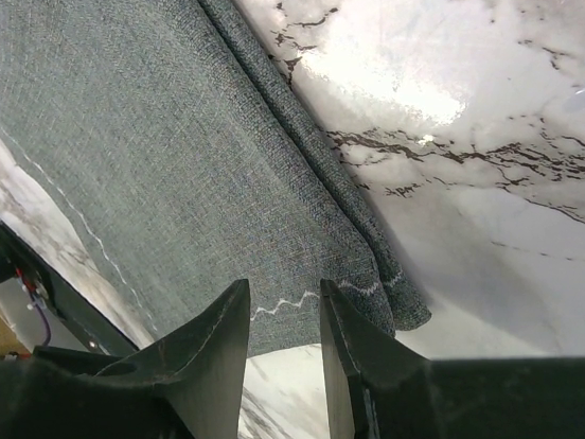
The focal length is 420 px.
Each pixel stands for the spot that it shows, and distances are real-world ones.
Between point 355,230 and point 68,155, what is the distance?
0.22 meters

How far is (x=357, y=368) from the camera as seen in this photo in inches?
2.81

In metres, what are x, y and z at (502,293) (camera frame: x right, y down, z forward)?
(0.066, 0.023, 0.128)

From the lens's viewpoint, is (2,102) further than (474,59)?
Yes

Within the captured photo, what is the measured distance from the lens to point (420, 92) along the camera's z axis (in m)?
0.12

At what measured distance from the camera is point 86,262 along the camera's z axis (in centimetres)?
38.7

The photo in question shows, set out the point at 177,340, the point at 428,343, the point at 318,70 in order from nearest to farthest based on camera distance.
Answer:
the point at 177,340 < the point at 318,70 < the point at 428,343

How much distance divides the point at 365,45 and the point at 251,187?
0.248ft

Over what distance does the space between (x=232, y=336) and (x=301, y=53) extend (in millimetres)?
91

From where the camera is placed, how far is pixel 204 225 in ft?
0.70

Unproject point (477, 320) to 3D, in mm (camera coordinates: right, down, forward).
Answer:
(63, 35, 139)

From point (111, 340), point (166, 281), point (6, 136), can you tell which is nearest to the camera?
point (166, 281)

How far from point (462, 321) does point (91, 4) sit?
205 millimetres

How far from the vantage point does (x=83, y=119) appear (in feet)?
0.80

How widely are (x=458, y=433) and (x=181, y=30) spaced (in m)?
0.16

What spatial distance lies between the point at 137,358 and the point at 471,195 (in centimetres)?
9.8

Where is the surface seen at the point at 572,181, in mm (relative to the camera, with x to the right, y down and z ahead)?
(70, -9, 102)

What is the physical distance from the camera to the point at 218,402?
0.302ft

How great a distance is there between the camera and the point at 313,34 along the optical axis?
131 mm

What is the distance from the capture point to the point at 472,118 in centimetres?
11.1

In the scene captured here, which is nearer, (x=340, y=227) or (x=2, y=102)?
(x=340, y=227)

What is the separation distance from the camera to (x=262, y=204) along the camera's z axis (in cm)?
17.6

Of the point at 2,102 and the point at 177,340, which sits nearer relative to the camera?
the point at 177,340
